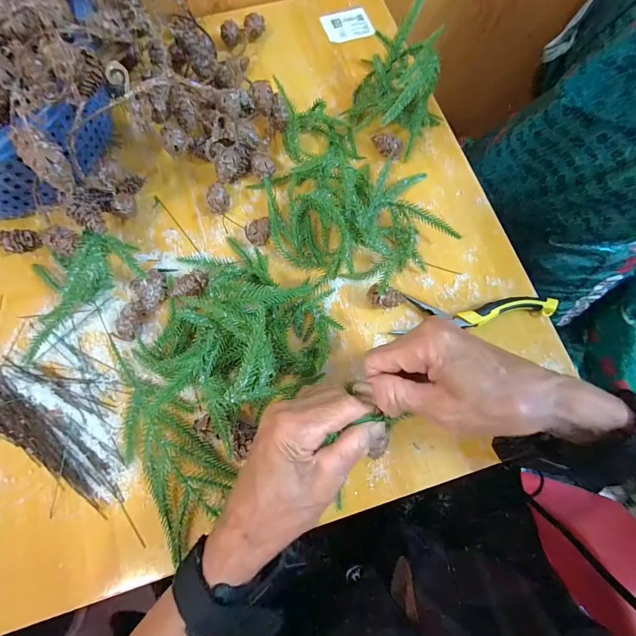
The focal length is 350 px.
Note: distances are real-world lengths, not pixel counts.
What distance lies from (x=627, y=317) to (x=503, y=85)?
0.50 m

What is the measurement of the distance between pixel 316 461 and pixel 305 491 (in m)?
0.02

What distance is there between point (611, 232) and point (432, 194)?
0.887 ft

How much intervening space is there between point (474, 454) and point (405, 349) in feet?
0.48

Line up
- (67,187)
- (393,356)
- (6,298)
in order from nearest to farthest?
(393,356) → (67,187) → (6,298)

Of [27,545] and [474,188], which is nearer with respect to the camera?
[27,545]

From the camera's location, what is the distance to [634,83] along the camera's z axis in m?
0.33

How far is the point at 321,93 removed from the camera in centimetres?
41.4

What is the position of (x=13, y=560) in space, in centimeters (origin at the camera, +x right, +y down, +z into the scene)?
(-24.1, 19.2, 27.5)

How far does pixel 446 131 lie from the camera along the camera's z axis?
399mm

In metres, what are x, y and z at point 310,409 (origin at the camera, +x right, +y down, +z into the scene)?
(-0.005, 0.058, 0.221)

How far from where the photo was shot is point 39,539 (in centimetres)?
28.0

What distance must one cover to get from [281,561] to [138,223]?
33.3cm

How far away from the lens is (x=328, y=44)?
1.430ft

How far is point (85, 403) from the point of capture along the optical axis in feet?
0.99

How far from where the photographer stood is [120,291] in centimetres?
33.7

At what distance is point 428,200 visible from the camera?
14.63 inches

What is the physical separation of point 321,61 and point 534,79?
501mm

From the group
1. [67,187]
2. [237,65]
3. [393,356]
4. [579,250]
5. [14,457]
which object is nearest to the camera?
[393,356]

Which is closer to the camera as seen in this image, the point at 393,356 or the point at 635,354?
the point at 393,356

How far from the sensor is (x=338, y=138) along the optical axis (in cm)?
37.7

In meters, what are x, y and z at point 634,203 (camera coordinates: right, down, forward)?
(0.366, -0.133, 0.403)

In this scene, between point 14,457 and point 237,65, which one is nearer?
point 14,457
